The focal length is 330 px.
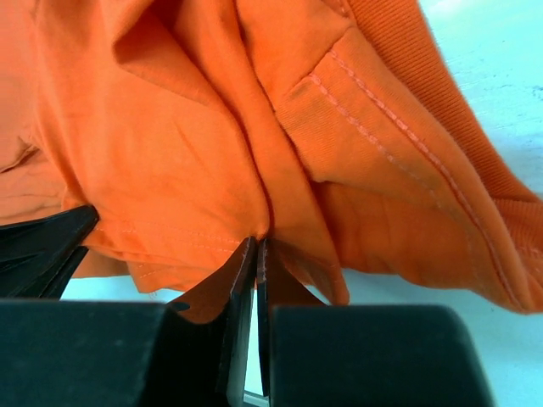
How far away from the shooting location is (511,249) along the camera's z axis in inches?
3.10

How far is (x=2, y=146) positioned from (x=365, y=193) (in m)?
0.281

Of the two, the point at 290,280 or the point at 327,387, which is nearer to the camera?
the point at 327,387

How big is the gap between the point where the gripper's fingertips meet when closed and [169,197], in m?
0.052

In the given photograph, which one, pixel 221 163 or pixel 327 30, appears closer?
pixel 327 30

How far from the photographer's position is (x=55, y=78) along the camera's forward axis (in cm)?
16.9

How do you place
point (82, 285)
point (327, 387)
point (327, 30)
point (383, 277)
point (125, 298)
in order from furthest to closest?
point (82, 285), point (125, 298), point (383, 277), point (327, 30), point (327, 387)

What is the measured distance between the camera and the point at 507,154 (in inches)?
3.79

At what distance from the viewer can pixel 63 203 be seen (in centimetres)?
22.5

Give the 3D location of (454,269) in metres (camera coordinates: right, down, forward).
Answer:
(0.053, 0.018, 0.096)

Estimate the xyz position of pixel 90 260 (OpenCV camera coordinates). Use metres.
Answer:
(-0.153, 0.044, 0.277)

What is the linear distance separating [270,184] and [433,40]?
0.067 meters

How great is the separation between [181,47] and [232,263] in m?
0.079

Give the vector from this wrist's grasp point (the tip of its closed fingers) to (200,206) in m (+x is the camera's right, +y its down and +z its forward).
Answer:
(-0.026, -0.018, 0.003)

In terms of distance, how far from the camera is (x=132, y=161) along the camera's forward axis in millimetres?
164

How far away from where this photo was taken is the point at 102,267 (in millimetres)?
272

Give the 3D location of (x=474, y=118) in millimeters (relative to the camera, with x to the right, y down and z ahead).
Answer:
(59, -26, 95)

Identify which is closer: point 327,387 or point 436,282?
point 327,387

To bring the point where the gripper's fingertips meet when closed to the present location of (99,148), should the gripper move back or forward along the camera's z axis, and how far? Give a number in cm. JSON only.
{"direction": "forward", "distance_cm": 2.5}

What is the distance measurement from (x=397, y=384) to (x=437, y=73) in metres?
0.092

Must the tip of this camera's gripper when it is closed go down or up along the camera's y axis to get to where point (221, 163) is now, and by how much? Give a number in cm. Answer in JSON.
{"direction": "up", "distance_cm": 3.4}

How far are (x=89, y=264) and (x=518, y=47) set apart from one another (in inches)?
12.19

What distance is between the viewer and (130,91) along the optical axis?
14.8 cm

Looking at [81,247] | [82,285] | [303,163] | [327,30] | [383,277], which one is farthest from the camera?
[82,285]

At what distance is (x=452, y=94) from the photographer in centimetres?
9.5

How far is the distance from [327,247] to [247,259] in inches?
1.20

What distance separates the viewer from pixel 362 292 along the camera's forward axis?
0.485ft
